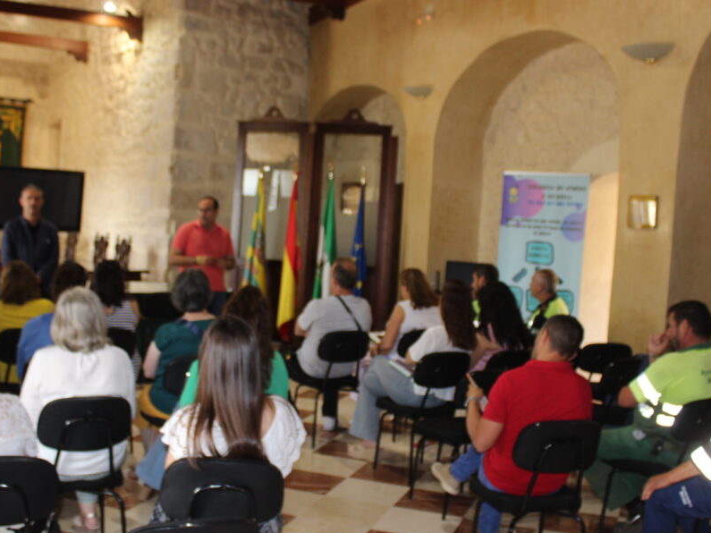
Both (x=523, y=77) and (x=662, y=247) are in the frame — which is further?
(x=523, y=77)

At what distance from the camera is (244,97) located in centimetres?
1026

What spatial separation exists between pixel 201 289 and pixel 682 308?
2.12 meters

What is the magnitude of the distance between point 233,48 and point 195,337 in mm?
6826

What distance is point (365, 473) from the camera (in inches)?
188

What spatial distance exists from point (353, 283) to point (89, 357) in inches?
91.5

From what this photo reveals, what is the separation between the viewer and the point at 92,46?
12393mm

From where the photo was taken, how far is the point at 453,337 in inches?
185

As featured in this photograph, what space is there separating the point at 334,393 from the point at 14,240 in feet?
8.18

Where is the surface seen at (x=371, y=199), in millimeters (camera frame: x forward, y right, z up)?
(8535, 152, 636)

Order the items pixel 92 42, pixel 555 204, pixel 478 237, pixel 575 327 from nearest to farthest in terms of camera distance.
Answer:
1. pixel 575 327
2. pixel 555 204
3. pixel 478 237
4. pixel 92 42

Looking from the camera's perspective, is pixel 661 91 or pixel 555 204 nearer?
pixel 661 91

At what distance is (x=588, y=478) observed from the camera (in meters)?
4.33

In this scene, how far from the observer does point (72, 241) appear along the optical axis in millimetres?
11191

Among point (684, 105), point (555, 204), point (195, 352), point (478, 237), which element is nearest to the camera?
point (195, 352)

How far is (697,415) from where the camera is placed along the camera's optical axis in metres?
3.76

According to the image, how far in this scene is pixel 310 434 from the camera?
5.51 m

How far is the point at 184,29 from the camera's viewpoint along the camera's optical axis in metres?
9.84

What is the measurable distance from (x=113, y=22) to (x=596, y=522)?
8.50 meters

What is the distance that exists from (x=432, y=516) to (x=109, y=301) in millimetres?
2004

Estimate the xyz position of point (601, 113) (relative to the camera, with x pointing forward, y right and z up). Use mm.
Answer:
(7600, 2066, 1290)

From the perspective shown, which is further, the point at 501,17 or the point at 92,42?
the point at 92,42

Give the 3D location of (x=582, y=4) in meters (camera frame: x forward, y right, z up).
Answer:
(6.56, 1.65, 1.91)
